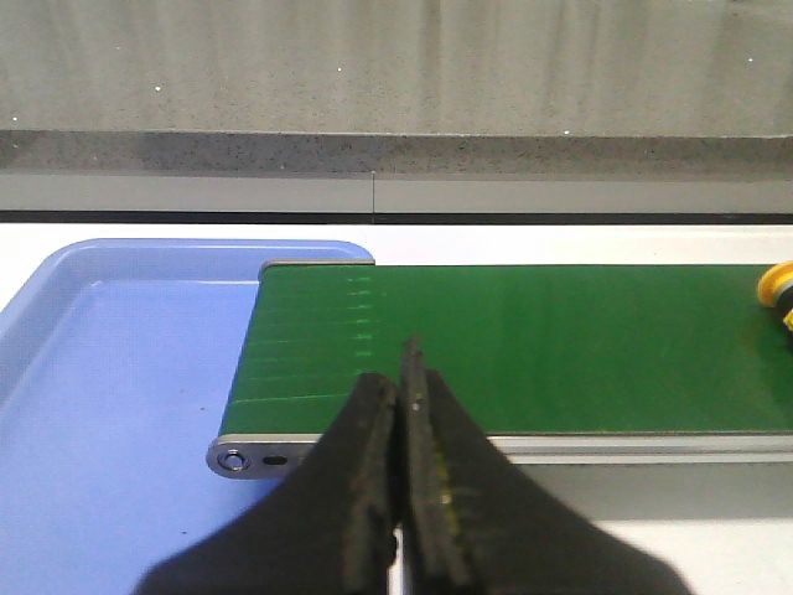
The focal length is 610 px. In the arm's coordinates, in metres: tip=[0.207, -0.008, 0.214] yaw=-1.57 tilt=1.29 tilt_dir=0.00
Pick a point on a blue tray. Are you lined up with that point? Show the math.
Blue tray: at (122, 335)
Spot straight below the gripper: below the picture
Error right in the picture ≈ -0.190 m
Error up in the picture ≈ 0.263 m
Picture right, in the arm's axes = (cos(yaw), sin(yaw)) = (cos(-1.57), sin(-1.57)) = (0.001, -1.000)
Picture up, in the arm's axes = (-sin(yaw), cos(yaw)) = (1.000, 0.001)
Move = error right × picture right + error up × picture up = -0.190 × (0.001, -1.000) + 0.263 × (1.000, 0.001) = (0.263, 0.190) m
Target = tip + move = (0.207, -0.008) + (0.263, 0.190) = (0.470, 0.182) m
Length of the move = √(0.263² + 0.190²) = 0.324 m
Lined up (within 0.02 m)? 0.324 ≥ 0.02, so no
